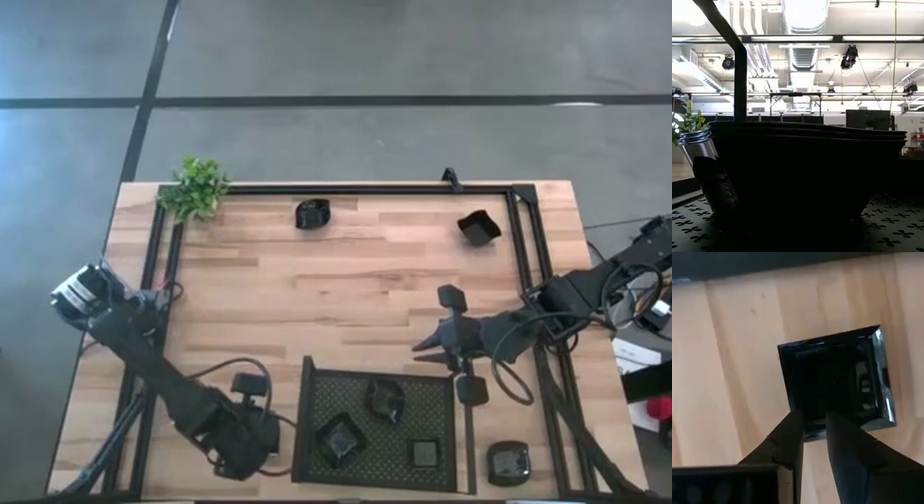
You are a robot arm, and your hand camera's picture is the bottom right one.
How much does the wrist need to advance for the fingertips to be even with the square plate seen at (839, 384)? Close to 0.038 meters.
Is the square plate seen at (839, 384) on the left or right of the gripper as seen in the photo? Right for the square plate seen at (839, 384).
